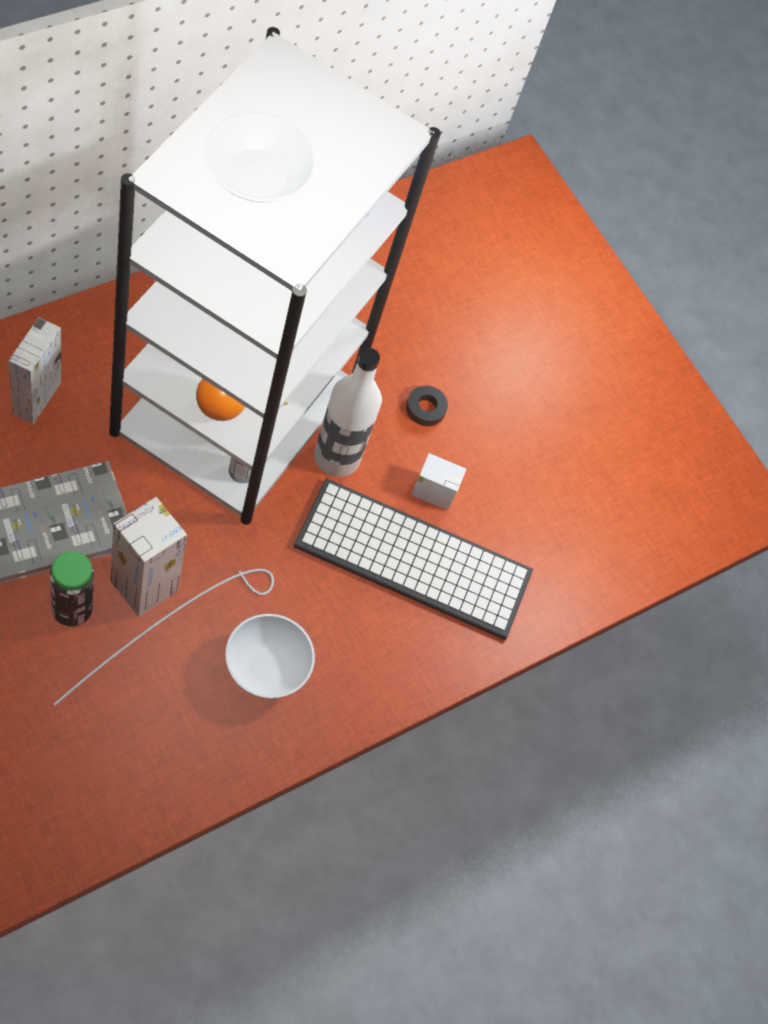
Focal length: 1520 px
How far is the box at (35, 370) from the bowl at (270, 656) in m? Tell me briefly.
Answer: Roughly 0.5 m in a straight line.
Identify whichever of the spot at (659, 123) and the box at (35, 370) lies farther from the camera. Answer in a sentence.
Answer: The spot at (659, 123) is the more distant one.
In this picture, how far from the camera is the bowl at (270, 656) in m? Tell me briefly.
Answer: Estimated at 2.3 m.
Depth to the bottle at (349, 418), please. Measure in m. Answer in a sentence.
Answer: Its depth is about 2.3 m.
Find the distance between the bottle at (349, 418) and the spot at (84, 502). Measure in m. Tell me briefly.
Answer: Around 0.4 m.
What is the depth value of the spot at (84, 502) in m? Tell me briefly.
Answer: Around 2.3 m.
